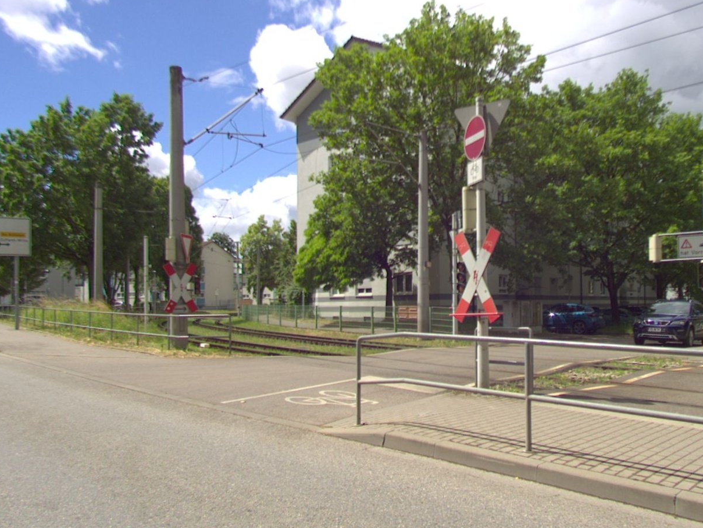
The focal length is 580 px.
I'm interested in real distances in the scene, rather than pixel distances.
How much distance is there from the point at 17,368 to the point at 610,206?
21.7m

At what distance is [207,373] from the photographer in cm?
1111

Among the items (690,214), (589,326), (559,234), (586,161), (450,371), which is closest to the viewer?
(450,371)

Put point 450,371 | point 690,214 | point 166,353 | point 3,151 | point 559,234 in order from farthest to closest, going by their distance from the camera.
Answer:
point 3,151
point 690,214
point 559,234
point 166,353
point 450,371

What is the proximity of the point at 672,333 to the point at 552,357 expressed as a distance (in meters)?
6.85

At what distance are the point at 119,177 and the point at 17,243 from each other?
16.2 metres

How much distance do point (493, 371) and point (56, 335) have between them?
54.2ft

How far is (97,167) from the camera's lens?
4052cm

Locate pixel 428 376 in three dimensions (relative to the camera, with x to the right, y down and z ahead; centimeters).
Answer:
(132, 186, 971)

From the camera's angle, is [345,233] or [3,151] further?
[3,151]

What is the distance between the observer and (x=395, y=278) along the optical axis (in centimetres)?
3487

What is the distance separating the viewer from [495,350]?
16.7 meters

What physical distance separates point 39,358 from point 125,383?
5749 millimetres

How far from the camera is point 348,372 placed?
10694 millimetres

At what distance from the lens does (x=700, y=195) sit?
29.4 meters

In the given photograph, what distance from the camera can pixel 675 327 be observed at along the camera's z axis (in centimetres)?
1784

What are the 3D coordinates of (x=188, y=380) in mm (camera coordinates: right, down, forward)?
(-2769, 1948, 10186)

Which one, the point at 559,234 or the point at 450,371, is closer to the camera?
the point at 450,371

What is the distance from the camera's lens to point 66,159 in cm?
4056

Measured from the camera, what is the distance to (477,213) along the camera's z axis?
71.0 feet

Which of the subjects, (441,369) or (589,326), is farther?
(589,326)

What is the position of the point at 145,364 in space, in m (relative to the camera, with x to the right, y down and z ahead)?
(-4.39, 2.11, 12.89)

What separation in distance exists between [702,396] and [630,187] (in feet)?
81.7
